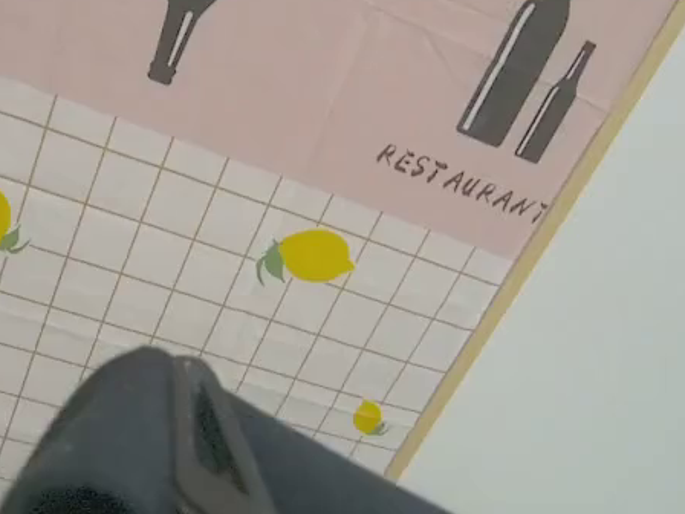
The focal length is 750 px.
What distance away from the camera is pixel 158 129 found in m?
0.595

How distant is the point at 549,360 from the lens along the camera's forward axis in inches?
41.35

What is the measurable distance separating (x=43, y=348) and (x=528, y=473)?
753 mm

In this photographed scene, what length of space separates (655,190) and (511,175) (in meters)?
0.337

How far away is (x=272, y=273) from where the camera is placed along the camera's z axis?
678 millimetres

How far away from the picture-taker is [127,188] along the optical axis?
60.3cm

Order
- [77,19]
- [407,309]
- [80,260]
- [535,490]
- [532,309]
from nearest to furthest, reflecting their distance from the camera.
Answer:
[77,19] < [80,260] < [407,309] < [532,309] < [535,490]

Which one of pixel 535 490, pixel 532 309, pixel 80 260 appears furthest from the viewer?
pixel 535 490

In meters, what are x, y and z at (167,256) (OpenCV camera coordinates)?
(-0.148, -0.003, 0.637)

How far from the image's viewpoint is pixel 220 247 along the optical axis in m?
0.652

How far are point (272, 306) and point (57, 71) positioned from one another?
0.279m

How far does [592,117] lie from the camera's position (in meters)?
0.730

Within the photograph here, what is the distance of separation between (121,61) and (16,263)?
0.617ft

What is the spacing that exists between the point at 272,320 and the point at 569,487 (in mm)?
665

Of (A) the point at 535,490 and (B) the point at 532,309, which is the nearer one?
(B) the point at 532,309

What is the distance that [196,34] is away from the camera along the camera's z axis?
1.897ft

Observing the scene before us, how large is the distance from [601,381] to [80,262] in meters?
0.749

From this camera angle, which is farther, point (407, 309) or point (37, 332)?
point (407, 309)

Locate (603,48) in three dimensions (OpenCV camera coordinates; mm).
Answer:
(206, -170, 709)

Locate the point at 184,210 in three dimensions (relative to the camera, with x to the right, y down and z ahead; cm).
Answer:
(-13.1, -4.1, 62.7)

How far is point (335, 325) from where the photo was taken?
72.0cm

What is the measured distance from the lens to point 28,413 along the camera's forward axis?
65.1 centimetres
